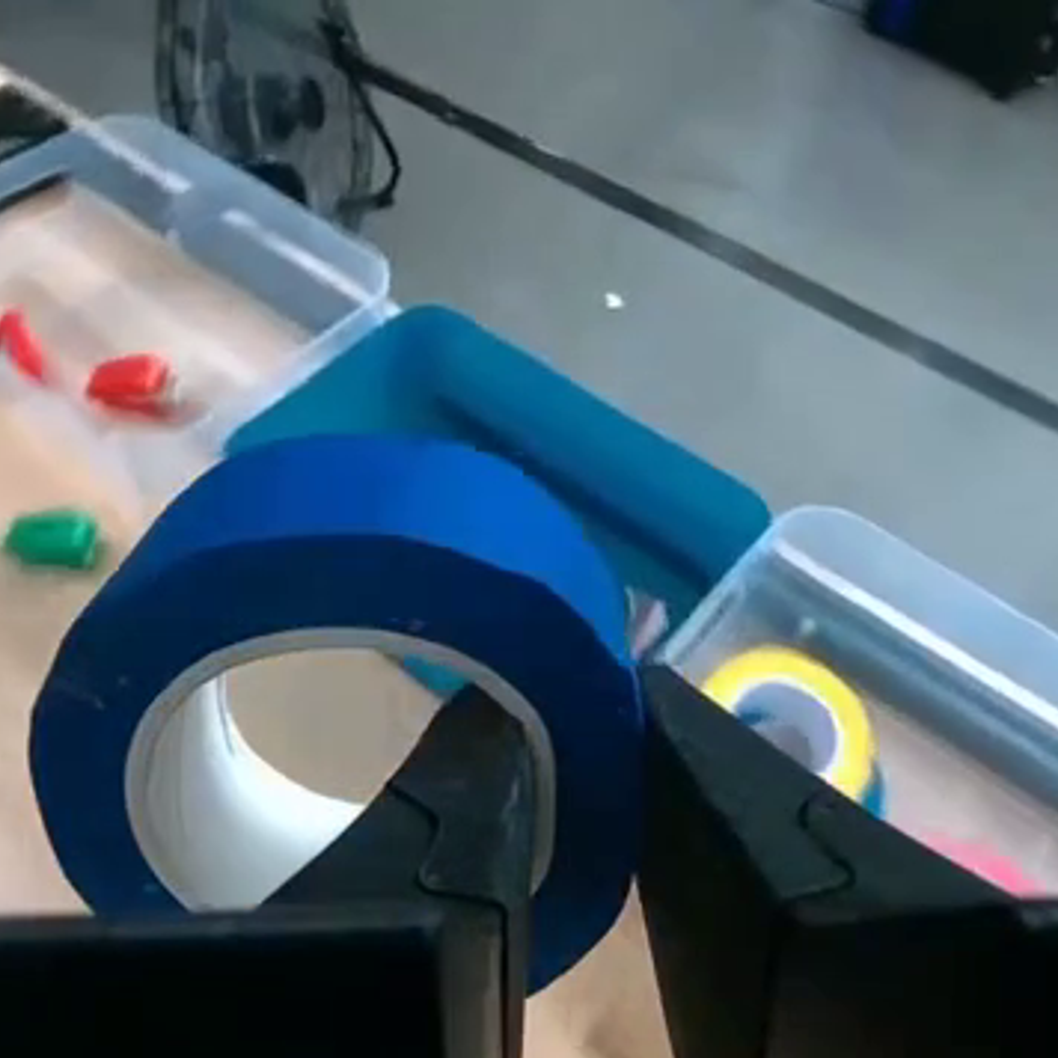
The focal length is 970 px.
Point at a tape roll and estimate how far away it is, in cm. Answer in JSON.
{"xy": [783, 693], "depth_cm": 33.4}
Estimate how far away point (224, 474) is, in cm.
9.9
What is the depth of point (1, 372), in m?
0.478
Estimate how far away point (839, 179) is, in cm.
211.7
